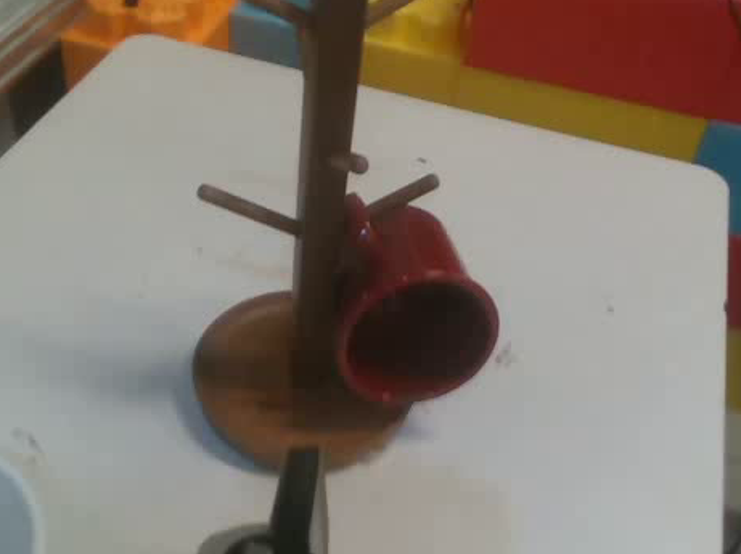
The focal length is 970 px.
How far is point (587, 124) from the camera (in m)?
1.180
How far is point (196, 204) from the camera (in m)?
0.778
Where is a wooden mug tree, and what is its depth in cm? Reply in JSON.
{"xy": [272, 394], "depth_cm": 62.3}
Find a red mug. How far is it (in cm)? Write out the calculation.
Location: (418, 326)
Endpoints: (413, 402), (425, 211)
Span in the image = √((425 - 413)² + (402 - 211)²) = 191 px
Actual span ≈ 12.0 cm
Depth = focal length × actual span / span in the image = 970 × 12.0 / 191 = 60.9 cm
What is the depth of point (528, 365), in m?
0.683
